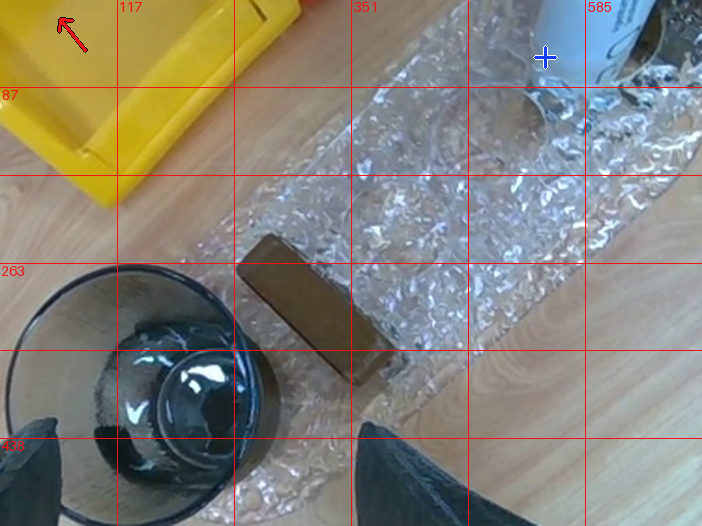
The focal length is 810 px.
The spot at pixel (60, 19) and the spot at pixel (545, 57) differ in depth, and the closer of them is the spot at pixel (545, 57).
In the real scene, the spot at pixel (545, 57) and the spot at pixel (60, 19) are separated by 9.2 inches, point to point.
